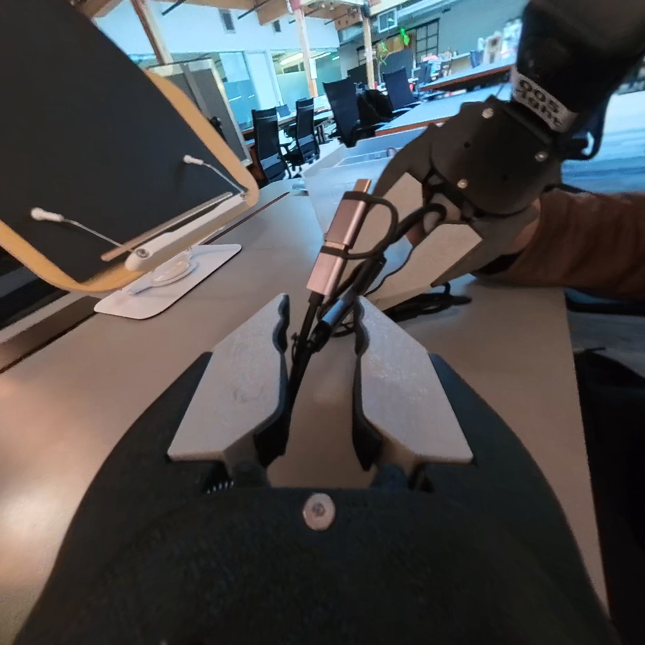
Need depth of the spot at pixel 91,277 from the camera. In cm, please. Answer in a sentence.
The z-distance from the camera to the spot at pixel 91,277 is 28.2 centimetres.

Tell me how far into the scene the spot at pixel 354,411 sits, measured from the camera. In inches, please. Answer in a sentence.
Along the camera's viewing axis, the spot at pixel 354,411 is 2.9 inches out.

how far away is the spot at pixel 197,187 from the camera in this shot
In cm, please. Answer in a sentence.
The z-distance from the camera to the spot at pixel 197,187 is 39.4 centimetres.

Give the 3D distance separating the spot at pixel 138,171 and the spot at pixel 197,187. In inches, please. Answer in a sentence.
The distance of the spot at pixel 138,171 from the spot at pixel 197,187 is about 2.8 inches.

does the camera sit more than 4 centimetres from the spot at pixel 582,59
Yes

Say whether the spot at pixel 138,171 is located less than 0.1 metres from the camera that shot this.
No

